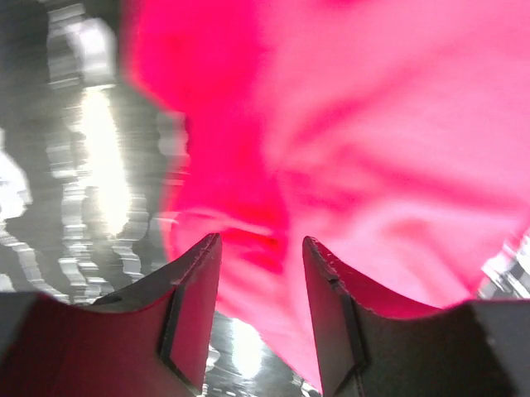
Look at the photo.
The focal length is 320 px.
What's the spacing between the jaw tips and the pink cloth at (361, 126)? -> about 11.2 centimeters
